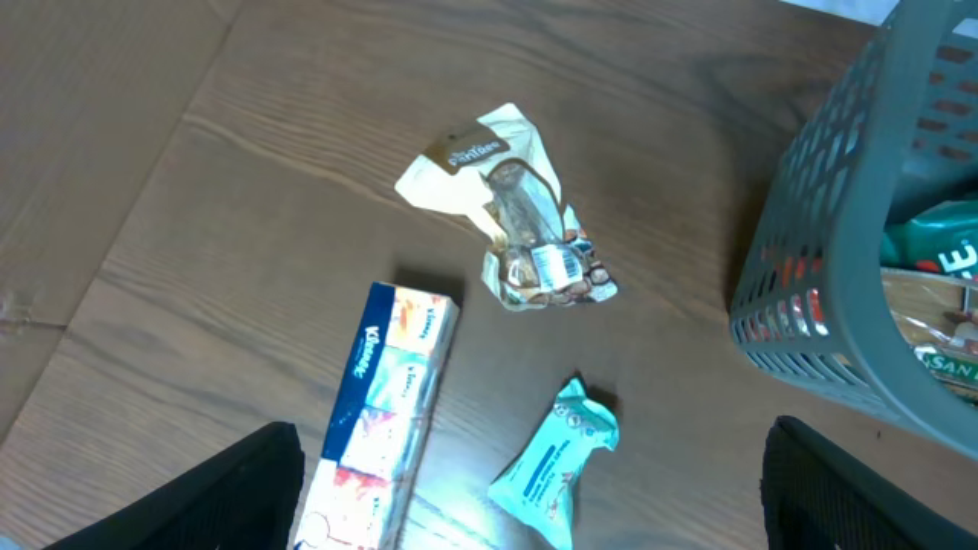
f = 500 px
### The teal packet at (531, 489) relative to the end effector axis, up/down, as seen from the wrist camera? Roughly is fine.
270 mm down

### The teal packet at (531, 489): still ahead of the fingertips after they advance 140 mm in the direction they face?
Yes

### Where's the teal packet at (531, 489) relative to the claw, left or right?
Right

